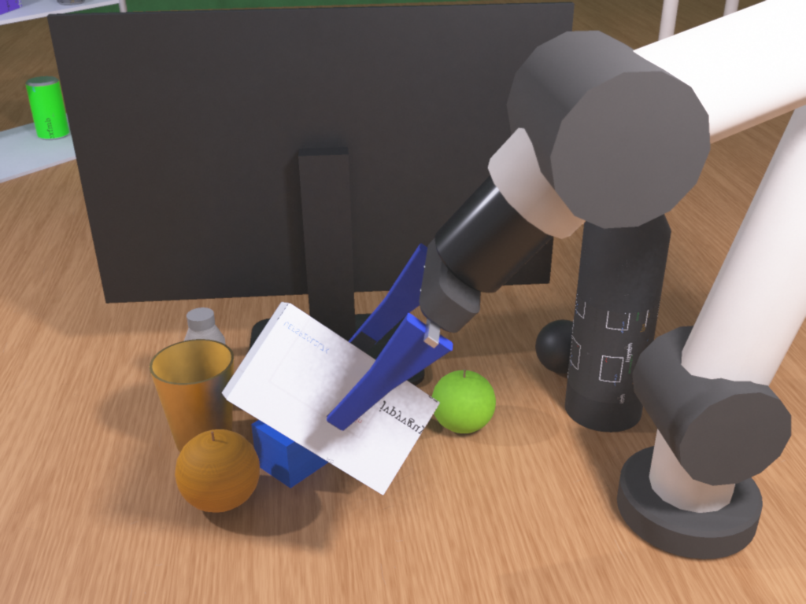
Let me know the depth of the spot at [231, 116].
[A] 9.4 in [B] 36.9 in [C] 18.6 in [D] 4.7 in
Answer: B
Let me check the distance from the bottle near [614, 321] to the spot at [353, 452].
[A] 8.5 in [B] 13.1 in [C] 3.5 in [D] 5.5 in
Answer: B
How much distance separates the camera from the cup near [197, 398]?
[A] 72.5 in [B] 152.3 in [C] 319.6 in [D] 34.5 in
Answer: D
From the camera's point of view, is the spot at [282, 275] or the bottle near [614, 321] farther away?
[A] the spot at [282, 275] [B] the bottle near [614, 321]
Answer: A
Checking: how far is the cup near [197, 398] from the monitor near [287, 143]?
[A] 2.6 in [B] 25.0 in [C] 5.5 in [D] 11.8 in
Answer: D
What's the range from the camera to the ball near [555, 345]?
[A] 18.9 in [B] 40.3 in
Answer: B
